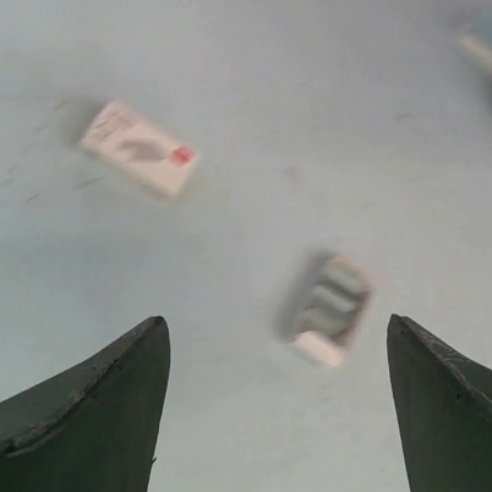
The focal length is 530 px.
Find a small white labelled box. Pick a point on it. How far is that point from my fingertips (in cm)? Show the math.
Where the fingertips would meet: pixel (277, 330), depth ~ 14.9 cm
Small white labelled box: pixel (123, 140), depth ~ 26.9 cm
Ahead = object depth - fingertip depth = 26.9 - 14.9 = 12.0 cm
Right of the fingertips ~ -8.1 cm
Down from the fingertips ~ -8.3 cm
Distance = sqrt(ahead**2 + right**2 + down**2) = sqrt(12.0**2 + (-8.1)**2 + (-8.3)**2) = 16.7 cm
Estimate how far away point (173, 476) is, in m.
0.24
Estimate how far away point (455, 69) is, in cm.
45.7
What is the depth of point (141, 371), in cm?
11.9
